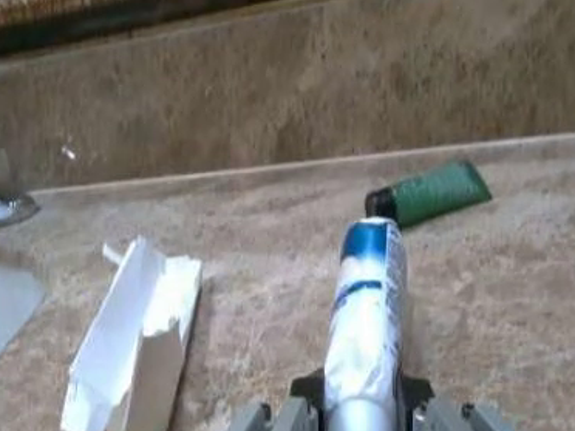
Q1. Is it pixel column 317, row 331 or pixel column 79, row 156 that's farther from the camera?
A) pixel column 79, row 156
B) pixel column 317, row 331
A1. A) pixel column 79, row 156

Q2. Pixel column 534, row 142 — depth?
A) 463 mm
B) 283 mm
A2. A) 463 mm

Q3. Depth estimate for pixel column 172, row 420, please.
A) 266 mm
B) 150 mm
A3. A) 266 mm

